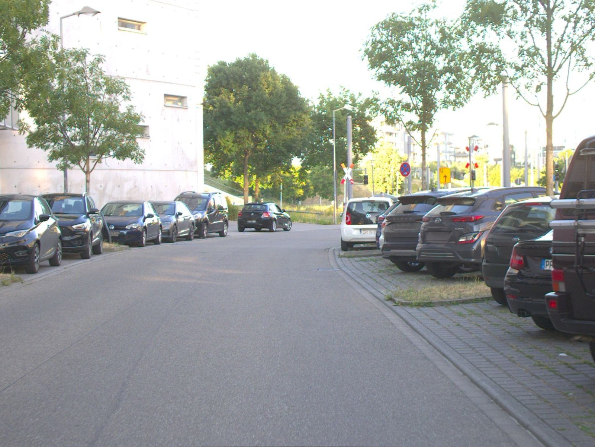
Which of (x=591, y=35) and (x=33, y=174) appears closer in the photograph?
(x=591, y=35)

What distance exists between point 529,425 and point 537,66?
432 inches

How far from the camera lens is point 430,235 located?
22403mm

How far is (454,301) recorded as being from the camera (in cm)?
1732

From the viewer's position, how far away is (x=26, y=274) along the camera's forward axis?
22.4m

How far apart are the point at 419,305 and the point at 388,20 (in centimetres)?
1896

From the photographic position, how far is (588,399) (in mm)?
9480

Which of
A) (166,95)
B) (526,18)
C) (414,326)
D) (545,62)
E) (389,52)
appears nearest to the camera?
(414,326)

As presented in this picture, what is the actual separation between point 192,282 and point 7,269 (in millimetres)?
3390

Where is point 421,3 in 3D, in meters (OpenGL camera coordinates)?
(3.36, 5.89, -34.40)

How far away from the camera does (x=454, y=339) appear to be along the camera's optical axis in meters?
13.5

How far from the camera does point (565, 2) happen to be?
1994cm

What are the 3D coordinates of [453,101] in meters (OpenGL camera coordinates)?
(4.18, 3.24, -34.30)

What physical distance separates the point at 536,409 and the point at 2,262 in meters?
17.1

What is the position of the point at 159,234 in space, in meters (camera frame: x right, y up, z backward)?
(-4.41, -0.36, -40.80)

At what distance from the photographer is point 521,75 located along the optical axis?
19267mm

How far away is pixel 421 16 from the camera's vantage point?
115ft

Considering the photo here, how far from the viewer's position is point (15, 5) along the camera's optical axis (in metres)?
21.0

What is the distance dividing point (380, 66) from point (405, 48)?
123 cm

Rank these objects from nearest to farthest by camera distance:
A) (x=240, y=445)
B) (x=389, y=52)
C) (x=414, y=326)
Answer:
(x=240, y=445) < (x=414, y=326) < (x=389, y=52)

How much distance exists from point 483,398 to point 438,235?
40.2ft

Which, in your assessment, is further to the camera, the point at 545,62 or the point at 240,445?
the point at 545,62

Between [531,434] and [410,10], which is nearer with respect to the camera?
[531,434]
